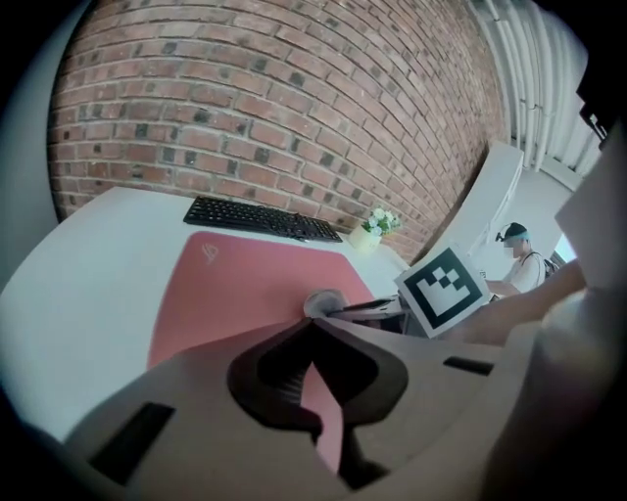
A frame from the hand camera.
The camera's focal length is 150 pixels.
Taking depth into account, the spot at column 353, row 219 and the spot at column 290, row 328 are 604 millimeters apart.
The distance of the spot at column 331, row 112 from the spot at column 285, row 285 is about 483 millimeters.
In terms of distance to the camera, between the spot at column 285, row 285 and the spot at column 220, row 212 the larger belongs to the spot at column 220, row 212.
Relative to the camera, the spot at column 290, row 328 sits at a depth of 84 millimeters.
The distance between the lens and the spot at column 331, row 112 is 338 millimeters.
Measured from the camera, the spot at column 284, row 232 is 370 millimeters away.
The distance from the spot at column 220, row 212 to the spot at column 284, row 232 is 164 millimeters.
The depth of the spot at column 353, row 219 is 629 millimeters.
